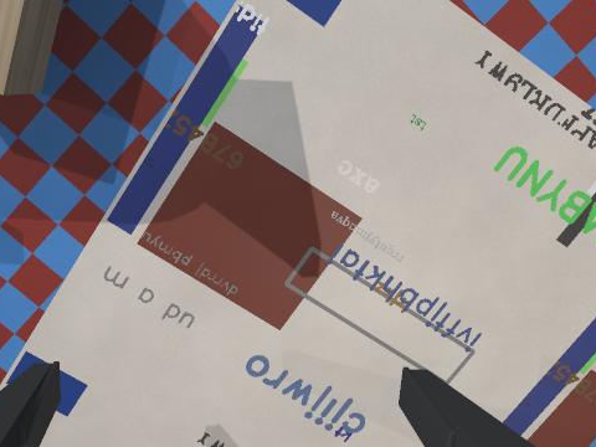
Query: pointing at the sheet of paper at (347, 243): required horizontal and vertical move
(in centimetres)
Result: Along its own axes, the gripper should go toward the sheet of paper by 4.4 centimetres right and 2.3 centimetres up.
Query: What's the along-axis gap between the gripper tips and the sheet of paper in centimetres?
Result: Along the tool axis, the sheet of paper sits beyond the tool tip by 5.6 centimetres.
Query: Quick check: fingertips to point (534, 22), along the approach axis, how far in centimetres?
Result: The gripper's remaining advance to be level with point (534, 22) is 5.3 centimetres.
